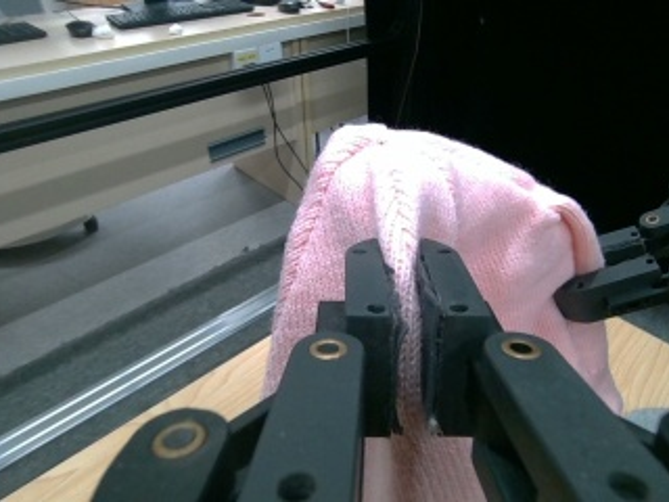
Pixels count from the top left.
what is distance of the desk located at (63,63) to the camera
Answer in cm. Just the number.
108.3
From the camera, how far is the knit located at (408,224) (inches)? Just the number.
4.4
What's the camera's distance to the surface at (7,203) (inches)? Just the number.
45.7
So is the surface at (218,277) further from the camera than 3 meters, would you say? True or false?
False.
